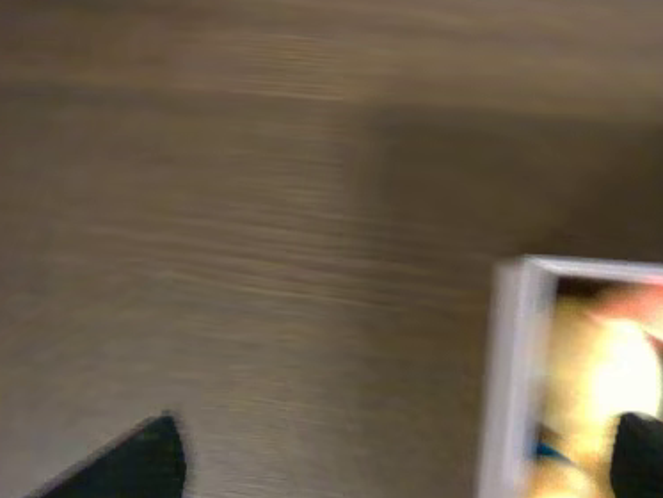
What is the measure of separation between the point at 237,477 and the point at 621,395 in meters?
0.194

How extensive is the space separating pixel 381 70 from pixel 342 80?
0.021 m

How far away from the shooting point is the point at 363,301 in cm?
29.6

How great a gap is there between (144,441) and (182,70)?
274 mm

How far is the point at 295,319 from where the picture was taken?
0.302m

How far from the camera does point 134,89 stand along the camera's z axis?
32.9cm

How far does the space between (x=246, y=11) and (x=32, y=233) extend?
16.8 cm

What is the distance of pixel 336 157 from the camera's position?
0.997 ft

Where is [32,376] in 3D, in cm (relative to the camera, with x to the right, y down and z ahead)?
(-15.8, 6.8, 32.9)

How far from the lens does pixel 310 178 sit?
0.306m

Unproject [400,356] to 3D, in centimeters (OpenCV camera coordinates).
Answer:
(3.6, 5.4, 29.0)

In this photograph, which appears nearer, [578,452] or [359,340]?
[578,452]

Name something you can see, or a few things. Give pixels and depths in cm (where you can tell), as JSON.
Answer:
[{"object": "yellow toy", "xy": [598, 386], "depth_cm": 20.4}, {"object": "box wall", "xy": [507, 401]}]

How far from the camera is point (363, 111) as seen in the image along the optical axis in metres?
0.303

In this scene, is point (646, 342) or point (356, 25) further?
point (356, 25)

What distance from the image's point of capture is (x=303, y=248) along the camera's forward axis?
304 mm

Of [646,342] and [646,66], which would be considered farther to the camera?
[646,66]

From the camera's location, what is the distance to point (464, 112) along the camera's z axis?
292 millimetres
